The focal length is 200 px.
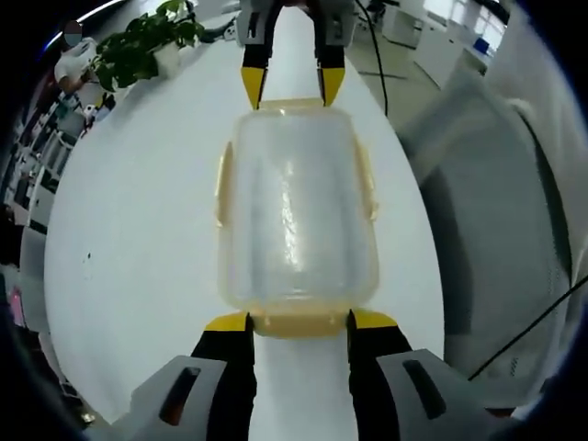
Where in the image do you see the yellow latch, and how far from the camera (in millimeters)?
(296, 322), 110 millimeters

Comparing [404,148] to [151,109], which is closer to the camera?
[404,148]

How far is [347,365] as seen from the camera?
0.542 ft

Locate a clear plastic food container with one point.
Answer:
[296, 207]

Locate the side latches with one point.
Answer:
(221,184)

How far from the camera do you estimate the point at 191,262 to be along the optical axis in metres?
0.207

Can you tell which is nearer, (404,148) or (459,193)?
(459,193)

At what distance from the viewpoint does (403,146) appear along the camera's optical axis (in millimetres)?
263

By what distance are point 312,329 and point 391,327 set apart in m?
0.053

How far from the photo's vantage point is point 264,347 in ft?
0.576

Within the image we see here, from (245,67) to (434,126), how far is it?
0.838 feet

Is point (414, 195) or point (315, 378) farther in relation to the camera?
point (414, 195)

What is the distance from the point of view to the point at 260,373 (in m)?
0.165

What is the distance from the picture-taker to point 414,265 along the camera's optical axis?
0.198 metres

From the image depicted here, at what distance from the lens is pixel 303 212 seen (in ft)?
0.609

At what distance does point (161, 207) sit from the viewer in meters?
0.233

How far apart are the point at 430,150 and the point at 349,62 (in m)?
0.303

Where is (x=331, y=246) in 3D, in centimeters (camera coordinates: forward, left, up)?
(17.9, -3.0, -2.3)

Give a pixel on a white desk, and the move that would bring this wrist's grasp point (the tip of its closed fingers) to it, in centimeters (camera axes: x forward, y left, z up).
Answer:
(138, 239), offset (9.4, 23.9, 2.4)

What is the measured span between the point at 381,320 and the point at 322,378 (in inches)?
5.70

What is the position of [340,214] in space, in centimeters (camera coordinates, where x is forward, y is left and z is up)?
(18.4, -4.0, 0.7)
